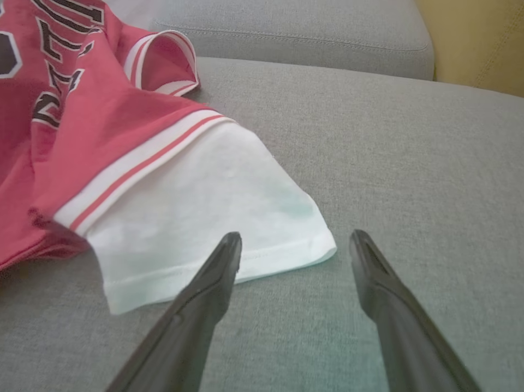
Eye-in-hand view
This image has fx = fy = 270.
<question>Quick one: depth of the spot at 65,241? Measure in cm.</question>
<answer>16.5 cm</answer>
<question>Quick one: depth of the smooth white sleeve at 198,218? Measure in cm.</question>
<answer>17.0 cm</answer>
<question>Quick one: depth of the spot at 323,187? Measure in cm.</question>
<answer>20.1 cm</answer>
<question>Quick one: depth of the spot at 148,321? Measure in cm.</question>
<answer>14.8 cm</answer>
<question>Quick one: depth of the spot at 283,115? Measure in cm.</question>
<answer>25.8 cm</answer>
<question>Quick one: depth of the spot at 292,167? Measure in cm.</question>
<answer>21.3 cm</answer>
